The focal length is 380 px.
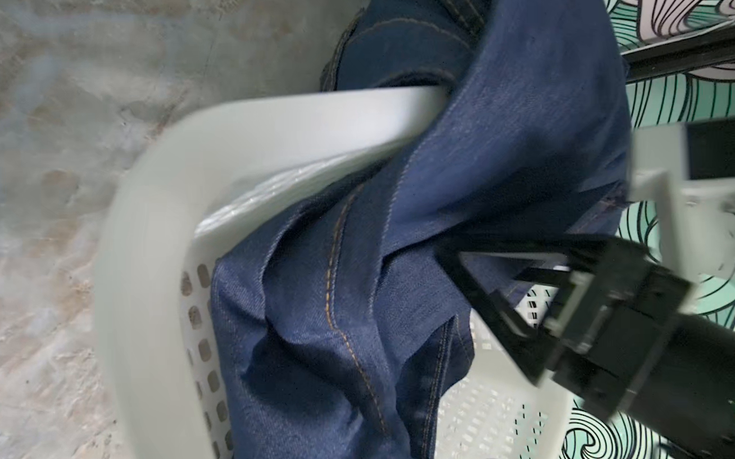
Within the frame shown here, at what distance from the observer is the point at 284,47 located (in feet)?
0.70

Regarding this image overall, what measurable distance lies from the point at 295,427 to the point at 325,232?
0.06m

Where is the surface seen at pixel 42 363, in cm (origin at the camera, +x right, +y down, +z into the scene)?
(-11.9, 4.6, 12.7)

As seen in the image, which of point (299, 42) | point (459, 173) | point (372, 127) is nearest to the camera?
point (372, 127)

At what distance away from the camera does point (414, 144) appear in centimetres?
13.0

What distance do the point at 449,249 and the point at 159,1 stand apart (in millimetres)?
177

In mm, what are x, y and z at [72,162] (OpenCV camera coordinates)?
(-112, -24, 137)

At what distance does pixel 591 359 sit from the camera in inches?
6.81

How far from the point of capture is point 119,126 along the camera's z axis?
0.15 meters

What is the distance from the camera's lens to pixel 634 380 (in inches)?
6.63

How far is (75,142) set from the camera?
0.14m

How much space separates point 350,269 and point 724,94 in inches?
22.92

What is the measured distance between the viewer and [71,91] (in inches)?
5.44

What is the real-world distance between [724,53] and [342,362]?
1.938ft

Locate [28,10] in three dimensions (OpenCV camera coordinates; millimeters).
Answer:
(-119, -72, 129)

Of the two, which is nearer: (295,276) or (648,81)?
(295,276)

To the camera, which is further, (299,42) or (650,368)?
(299,42)

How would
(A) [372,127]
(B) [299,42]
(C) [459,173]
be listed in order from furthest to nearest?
1. (B) [299,42]
2. (C) [459,173]
3. (A) [372,127]

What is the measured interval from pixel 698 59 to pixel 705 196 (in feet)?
1.27

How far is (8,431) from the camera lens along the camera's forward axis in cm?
11.8

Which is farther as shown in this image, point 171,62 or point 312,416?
point 171,62

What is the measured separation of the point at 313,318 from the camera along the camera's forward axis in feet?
0.42

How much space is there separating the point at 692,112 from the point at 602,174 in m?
0.41
